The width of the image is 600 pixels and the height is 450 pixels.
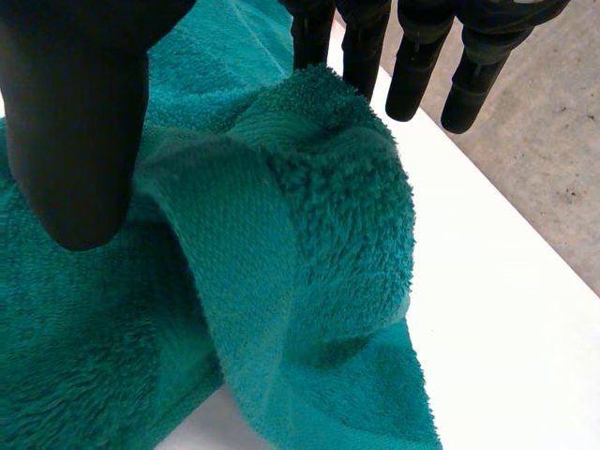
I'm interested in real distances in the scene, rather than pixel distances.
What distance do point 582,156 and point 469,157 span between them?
168 mm

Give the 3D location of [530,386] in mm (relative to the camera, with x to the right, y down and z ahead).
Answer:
(166, 117, 260)

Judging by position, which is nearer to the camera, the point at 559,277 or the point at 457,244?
the point at 457,244

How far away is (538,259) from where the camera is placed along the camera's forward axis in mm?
497

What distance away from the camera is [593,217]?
57.0 cm

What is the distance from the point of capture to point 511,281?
0.372m

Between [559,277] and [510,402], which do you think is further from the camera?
[559,277]

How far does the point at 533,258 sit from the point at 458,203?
5.72 inches

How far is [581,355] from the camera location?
35.6 cm

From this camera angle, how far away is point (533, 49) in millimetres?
599

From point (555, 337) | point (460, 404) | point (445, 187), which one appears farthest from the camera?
point (445, 187)

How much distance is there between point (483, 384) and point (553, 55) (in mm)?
587

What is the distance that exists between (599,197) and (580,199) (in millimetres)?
23

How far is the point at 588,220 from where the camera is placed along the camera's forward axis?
1.884ft

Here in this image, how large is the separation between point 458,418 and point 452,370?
2.9 cm

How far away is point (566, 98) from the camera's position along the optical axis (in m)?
0.577

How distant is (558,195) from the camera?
23.50 inches

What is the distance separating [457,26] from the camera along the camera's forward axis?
66.9 cm

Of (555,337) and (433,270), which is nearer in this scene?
(433,270)

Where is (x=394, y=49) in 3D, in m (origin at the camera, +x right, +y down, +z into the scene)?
(0.200, -0.355, 0.754)

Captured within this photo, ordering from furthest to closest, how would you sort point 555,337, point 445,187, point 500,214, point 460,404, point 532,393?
point 500,214 → point 445,187 → point 555,337 → point 532,393 → point 460,404

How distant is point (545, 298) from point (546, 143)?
1.050 ft

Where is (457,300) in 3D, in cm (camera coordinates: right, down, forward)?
(12.2, 6.0, 28.1)
